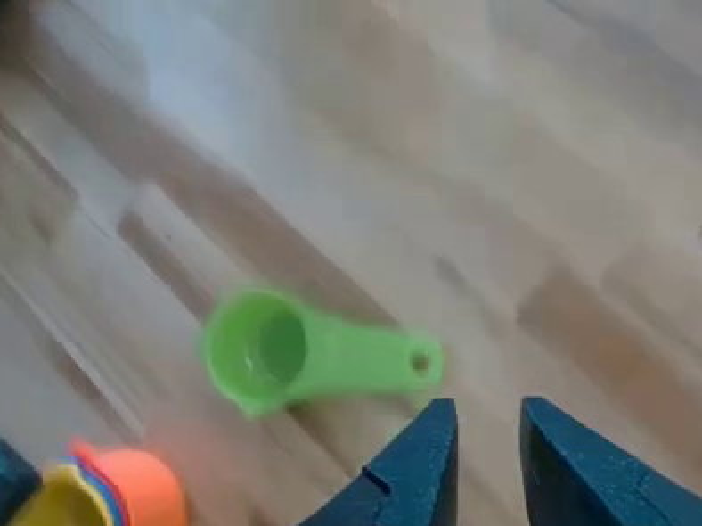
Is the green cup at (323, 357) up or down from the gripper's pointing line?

down

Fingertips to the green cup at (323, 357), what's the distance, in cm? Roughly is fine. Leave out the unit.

21

